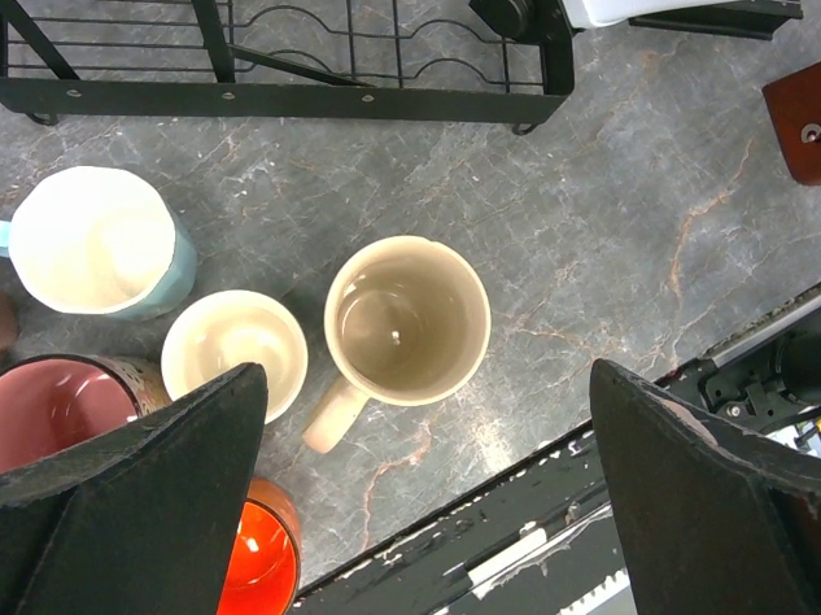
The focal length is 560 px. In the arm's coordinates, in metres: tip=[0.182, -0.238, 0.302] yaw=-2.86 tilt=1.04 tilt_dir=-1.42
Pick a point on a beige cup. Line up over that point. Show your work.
Beige cup: at (406, 306)
Where the gripper would land: (366, 381)
Gap right in the image ~ 0.044 m
Gap up in the image ~ 0.058 m
Image right, in the arm's axes = (cos(yaw), sin(yaw)) = (cos(-2.86), sin(-2.86)) = (-0.961, -0.278)
Image up, in the arm's axes = (-sin(yaw), cos(yaw)) = (0.278, -0.961)
Move = gap right * image right + gap up * image up = 0.044 * (-0.961, -0.278) + 0.058 * (0.278, -0.961) = (-0.026, -0.068) m
Goal = tip + move = (0.182, -0.238) + (-0.026, -0.068) = (0.156, -0.306) m
Distance to move = sqrt((-0.026)**2 + (-0.068)**2) = 0.073 m
Lined up already (within 0.02 m)? 0.073 >= 0.02, so no
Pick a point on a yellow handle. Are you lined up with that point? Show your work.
Yellow handle: at (341, 404)
Where the gripper would land: (366, 381)
Gap right in the image ~ -0.012 m
Gap up in the image ~ -0.012 m
Image right, in the arm's axes = (cos(yaw), sin(yaw)) = (cos(-2.86), sin(-2.86)) = (-0.961, -0.278)
Image up, in the arm's axes = (-sin(yaw), cos(yaw)) = (0.278, -0.961)
Move = gap right * image right + gap up * image up = -0.012 * (-0.961, -0.278) + (-0.012) * (0.278, -0.961) = (0.008, 0.015) m
Goal = tip + move = (0.182, -0.238) + (0.008, 0.015) = (0.190, -0.223) m
Distance to move = sqrt(0.008**2 + 0.015**2) = 0.017 m
Lined up (within 0.02 m)? 0.017 < 0.02, so yes
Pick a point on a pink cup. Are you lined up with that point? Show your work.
Pink cup: at (62, 397)
Where the gripper would land: (366, 381)
Gap right in the image ~ -0.192 m
Gap up in the image ~ -0.008 m
Image right, in the arm's axes = (cos(yaw), sin(yaw)) = (cos(-2.86), sin(-2.86)) = (-0.961, -0.278)
Image up, in the arm's axes = (-sin(yaw), cos(yaw)) = (0.278, -0.961)
Move = gap right * image right + gap up * image up = -0.192 * (-0.961, -0.278) + (-0.008) * (0.278, -0.961) = (0.182, 0.061) m
Goal = tip + move = (0.182, -0.238) + (0.182, 0.061) = (0.364, -0.177) m
Distance to move = sqrt(0.182**2 + 0.061**2) = 0.192 m
Lined up (within 0.02 m)? 0.192 >= 0.02, so no
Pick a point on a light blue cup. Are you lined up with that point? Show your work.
Light blue cup: at (94, 239)
Where the gripper would land: (366, 381)
Gap right in the image ~ -0.174 m
Gap up in the image ~ 0.097 m
Image right, in the arm's axes = (cos(yaw), sin(yaw)) = (cos(-2.86), sin(-2.86)) = (-0.961, -0.278)
Image up, in the arm's axes = (-sin(yaw), cos(yaw)) = (0.278, -0.961)
Move = gap right * image right + gap up * image up = -0.174 * (-0.961, -0.278) + 0.097 * (0.278, -0.961) = (0.194, -0.045) m
Goal = tip + move = (0.182, -0.238) + (0.194, -0.045) = (0.376, -0.283) m
Distance to move = sqrt(0.194**2 + (-0.045)**2) = 0.199 m
Lined up (within 0.02 m)? 0.199 >= 0.02, so no
